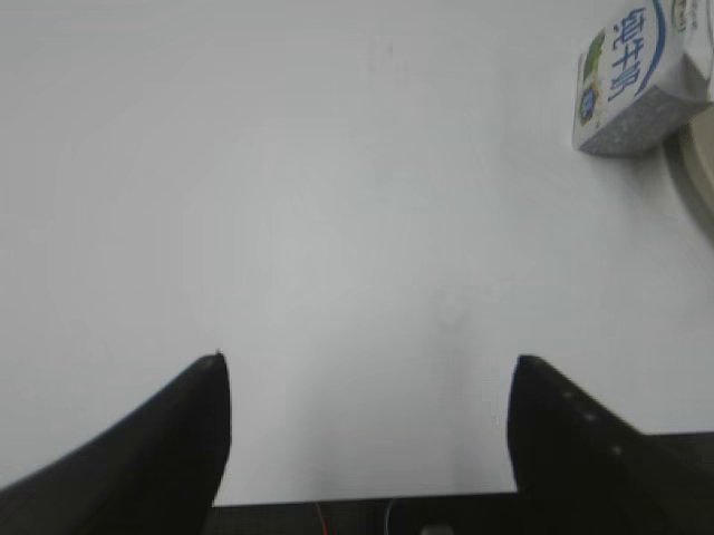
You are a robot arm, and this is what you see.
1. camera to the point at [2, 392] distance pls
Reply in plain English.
About 27.5 centimeters from the camera.
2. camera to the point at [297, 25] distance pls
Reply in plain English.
About 33.8 centimeters from the camera.
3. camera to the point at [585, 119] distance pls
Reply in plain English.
About 31.9 centimeters from the camera.
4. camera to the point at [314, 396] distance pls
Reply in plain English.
About 27.9 centimeters from the camera.
